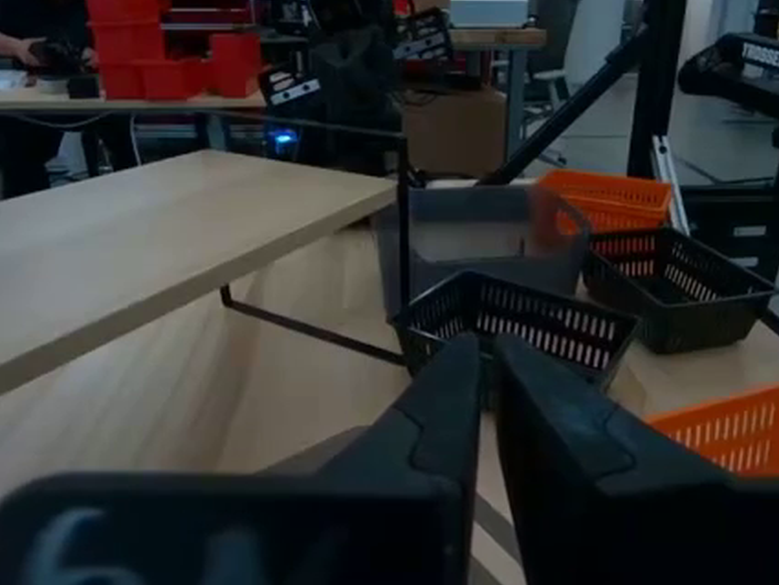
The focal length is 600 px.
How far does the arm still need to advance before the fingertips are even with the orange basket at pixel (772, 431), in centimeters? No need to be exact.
approximately 20 centimeters
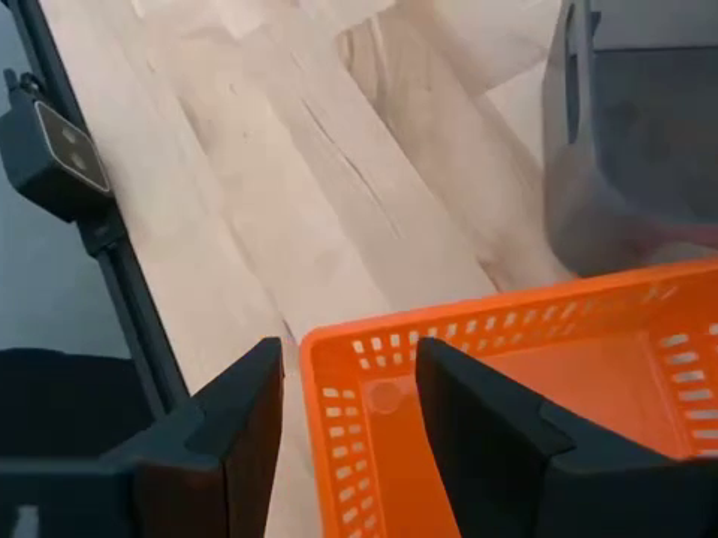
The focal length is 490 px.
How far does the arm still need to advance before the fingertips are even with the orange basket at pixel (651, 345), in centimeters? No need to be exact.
approximately 8 centimeters
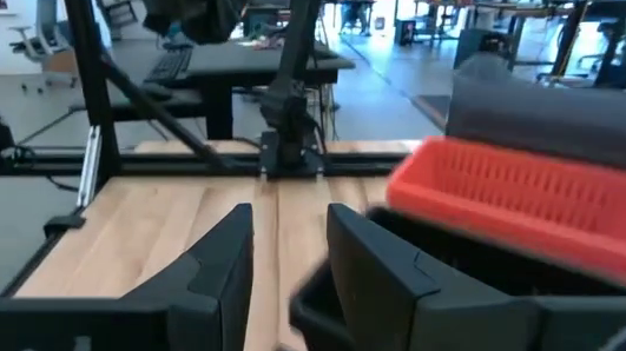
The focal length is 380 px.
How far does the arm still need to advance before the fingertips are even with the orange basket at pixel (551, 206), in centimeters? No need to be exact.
approximately 19 centimeters
